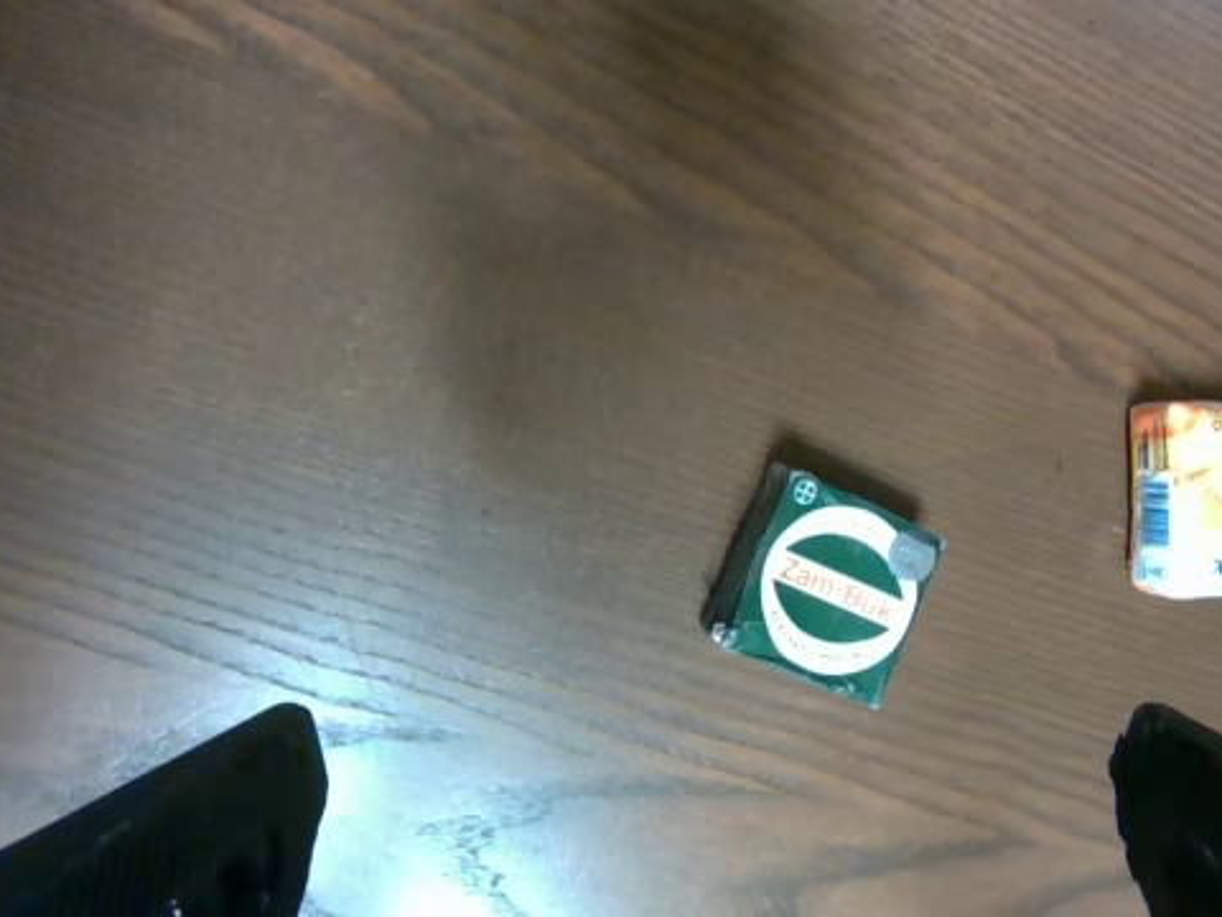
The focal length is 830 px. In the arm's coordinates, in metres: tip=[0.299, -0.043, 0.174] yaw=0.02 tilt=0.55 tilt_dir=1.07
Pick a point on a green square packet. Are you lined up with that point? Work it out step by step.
Green square packet: pixel (815, 599)
Spot straight below the gripper: (545, 573)
Gap right in the image: about 0.084 m
Gap up in the image: about -0.009 m
Image right, in the arm's axes = (cos(yaw), sin(yaw)) = (cos(0.02), sin(0.02)) = (1.000, 0.020)
Image up, in the arm's axes = (-sin(yaw), cos(yaw)) = (-0.020, 1.000)
Move = gap right * image right + gap up * image up = 0.084 * (1.000, 0.020) + (-0.009) * (-0.020, 1.000) = (0.084, -0.007) m
New position = tip + move = (0.299, -0.043) + (0.084, -0.007) = (0.383, -0.050) m
Length of the move = sqrt(0.084^2 + (-0.007)^2) = 0.084 m
Lined up (within 0.02 m)? 0.084 >= 0.02, so no
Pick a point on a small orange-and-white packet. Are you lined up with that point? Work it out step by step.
Small orange-and-white packet: pixel (1205, 520)
Spot straight below the gripper: (545, 573)
Gap right in the image: about 0.246 m
Gap up in the image: about 0.015 m
Image right, in the arm's axes = (cos(yaw), sin(yaw)) = (cos(0.02), sin(0.02)) = (1.000, 0.020)
Image up, in the arm's axes = (-sin(yaw), cos(yaw)) = (-0.020, 1.000)
Move = gap right * image right + gap up * image up = 0.246 * (1.000, 0.020) + 0.015 * (-0.020, 1.000) = (0.246, 0.020) m
New position = tip + move = (0.299, -0.043) + (0.246, 0.020) = (0.545, -0.023) m
Length of the move = sqrt(0.246^2 + 0.020^2) = 0.247 m
Lined up (within 0.02 m)? 0.247 >= 0.02, so no
